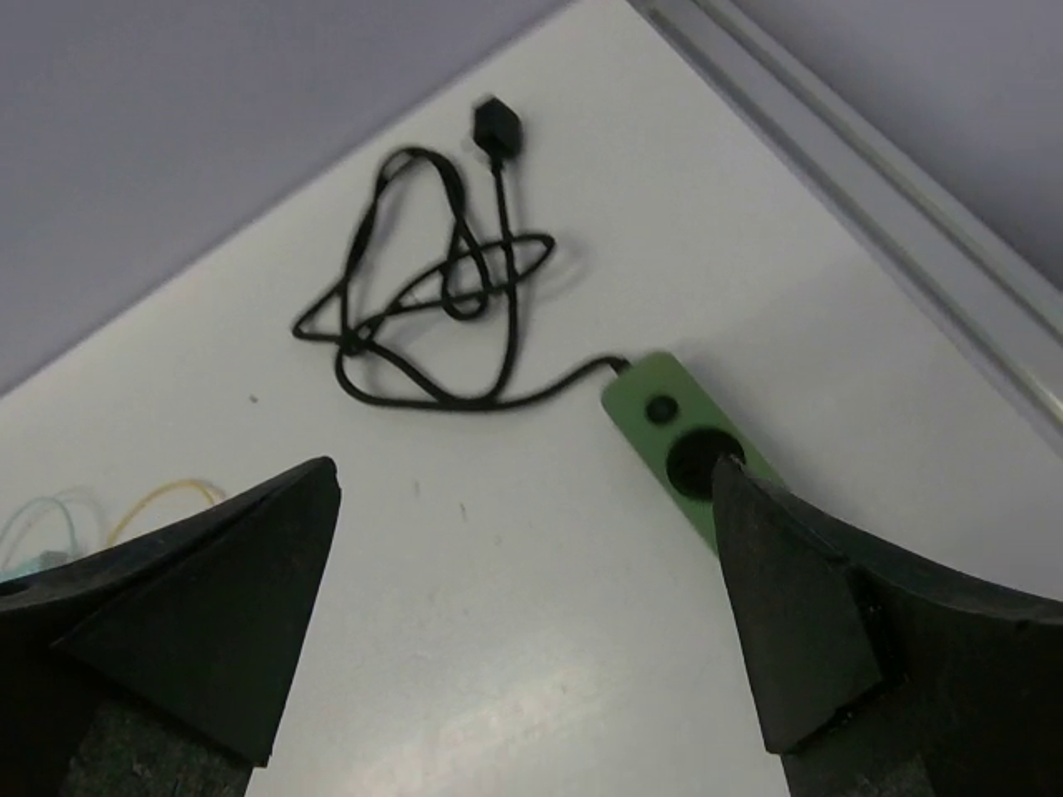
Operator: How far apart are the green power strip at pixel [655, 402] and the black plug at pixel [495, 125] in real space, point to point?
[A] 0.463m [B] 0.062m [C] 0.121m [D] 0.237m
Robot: D
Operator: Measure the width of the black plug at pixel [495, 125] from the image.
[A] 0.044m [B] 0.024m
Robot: A
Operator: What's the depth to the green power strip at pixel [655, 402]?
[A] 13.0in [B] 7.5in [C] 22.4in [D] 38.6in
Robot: A
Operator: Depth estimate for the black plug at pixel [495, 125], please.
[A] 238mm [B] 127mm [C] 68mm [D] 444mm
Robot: D
